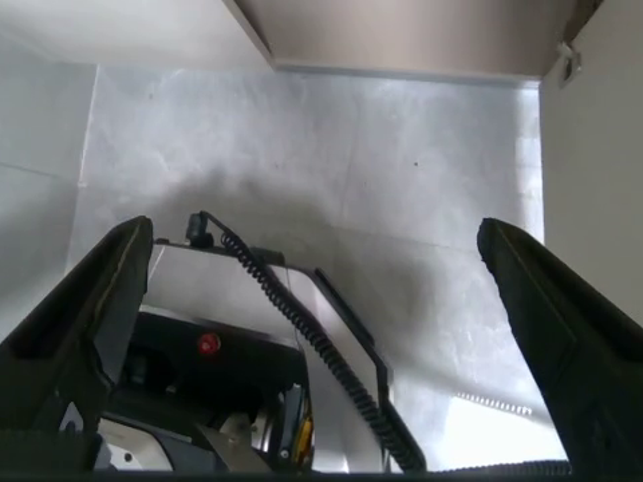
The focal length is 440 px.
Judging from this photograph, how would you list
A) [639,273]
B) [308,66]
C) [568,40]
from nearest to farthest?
1. [639,273]
2. [568,40]
3. [308,66]

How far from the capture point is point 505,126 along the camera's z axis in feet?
2.44

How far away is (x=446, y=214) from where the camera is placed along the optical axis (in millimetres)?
759

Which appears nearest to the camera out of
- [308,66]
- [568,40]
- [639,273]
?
[639,273]

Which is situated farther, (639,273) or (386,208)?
(386,208)

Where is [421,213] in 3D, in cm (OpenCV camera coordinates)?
(16.8, -4.8, 76.7)

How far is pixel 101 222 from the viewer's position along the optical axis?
35.23 inches

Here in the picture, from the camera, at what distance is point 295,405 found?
0.57 m

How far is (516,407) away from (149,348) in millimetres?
578

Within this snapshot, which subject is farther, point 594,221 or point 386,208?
point 386,208

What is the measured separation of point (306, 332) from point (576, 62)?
41.4 centimetres

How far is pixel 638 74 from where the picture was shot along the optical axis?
1.124 feet

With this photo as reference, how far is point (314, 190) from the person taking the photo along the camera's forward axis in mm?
806

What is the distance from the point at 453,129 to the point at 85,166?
746 mm

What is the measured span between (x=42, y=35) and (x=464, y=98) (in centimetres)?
68.4

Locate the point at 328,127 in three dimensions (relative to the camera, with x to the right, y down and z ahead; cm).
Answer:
(1.1, -20.7, 80.1)

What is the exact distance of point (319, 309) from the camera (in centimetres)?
53.3

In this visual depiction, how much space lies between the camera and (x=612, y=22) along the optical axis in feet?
1.28

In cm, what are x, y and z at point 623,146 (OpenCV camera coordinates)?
(23.7, -7.5, 36.4)

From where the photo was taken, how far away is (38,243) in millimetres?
834

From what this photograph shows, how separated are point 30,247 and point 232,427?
57.4 centimetres

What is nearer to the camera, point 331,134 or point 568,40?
point 568,40

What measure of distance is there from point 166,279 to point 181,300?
36 mm
